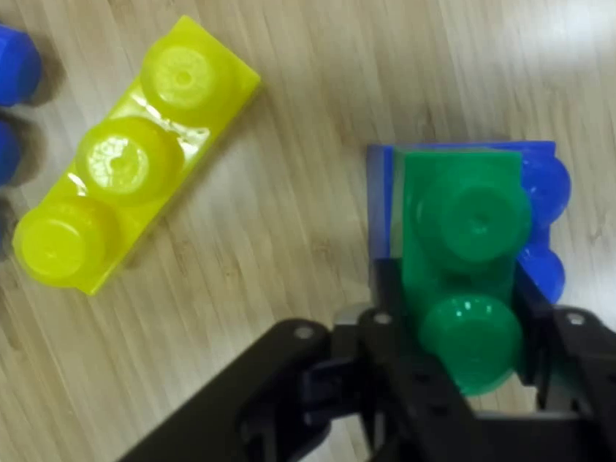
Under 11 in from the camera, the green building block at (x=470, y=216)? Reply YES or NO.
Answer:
YES.
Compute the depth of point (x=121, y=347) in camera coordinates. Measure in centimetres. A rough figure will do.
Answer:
About 23 cm from the camera.
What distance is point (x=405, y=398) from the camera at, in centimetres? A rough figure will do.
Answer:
It's about 9 cm away.
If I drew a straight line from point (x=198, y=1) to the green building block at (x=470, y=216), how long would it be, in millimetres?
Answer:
Around 143 mm.
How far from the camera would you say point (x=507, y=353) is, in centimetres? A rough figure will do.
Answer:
The depth is 13 cm.
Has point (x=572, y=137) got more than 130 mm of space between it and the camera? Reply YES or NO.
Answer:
YES.
